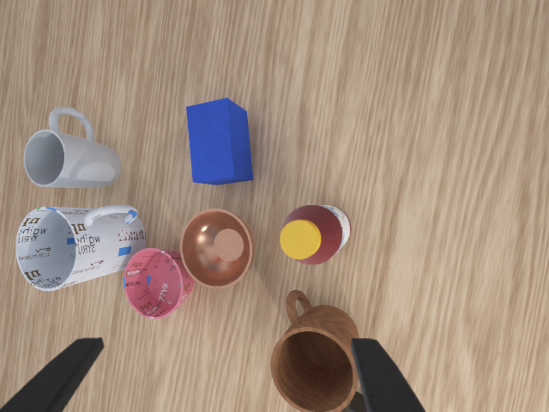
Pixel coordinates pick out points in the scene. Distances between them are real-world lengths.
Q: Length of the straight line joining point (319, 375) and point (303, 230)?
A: 21.0 cm
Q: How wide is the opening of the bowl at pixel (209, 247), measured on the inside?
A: 9.0 cm
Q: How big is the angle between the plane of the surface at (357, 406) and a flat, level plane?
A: 90 deg
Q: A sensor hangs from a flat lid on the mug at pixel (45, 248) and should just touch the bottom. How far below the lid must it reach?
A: 11.3 cm
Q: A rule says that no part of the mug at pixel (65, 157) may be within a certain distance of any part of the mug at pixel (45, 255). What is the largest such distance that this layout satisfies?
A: 2.9 cm
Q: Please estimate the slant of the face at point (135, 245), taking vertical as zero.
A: 2 deg
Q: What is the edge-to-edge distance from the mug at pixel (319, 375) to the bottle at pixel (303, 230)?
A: 4.5 cm
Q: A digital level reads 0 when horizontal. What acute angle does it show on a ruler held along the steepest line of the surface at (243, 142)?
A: 90 deg
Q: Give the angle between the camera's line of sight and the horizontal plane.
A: 72 deg
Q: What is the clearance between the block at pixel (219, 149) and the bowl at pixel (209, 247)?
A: 3.2 cm
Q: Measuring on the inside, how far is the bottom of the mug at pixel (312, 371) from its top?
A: 8.0 cm
